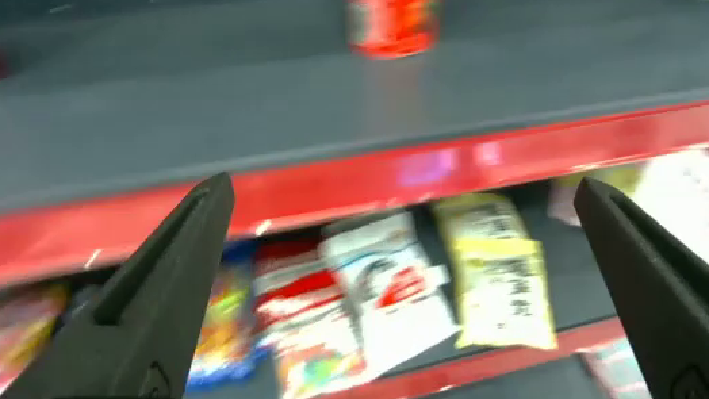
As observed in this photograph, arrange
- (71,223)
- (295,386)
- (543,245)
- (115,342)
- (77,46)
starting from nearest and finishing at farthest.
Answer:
(115,342) < (71,223) < (77,46) < (295,386) < (543,245)

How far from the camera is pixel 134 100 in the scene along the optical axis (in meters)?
0.365

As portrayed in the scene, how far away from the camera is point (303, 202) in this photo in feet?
1.002

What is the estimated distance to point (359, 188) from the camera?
1.013ft

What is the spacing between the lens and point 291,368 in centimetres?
59.8

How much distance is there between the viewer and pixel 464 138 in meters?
0.314

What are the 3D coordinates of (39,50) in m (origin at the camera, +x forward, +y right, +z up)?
(0.438, -0.299, 0.142)

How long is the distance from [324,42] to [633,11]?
0.326 metres

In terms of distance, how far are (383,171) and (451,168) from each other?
1.94 inches

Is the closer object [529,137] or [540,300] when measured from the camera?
[529,137]

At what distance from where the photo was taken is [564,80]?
1.163 ft

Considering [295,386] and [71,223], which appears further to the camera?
[295,386]

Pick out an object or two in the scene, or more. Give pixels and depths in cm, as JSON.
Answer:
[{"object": "red can", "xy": [395, 8], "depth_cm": 36.7}]

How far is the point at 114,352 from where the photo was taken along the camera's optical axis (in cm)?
7.4

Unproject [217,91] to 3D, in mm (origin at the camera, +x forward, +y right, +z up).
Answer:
(369, -111, 88)

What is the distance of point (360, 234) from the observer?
700mm

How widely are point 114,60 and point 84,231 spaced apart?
0.201 meters

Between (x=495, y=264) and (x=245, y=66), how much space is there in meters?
0.489
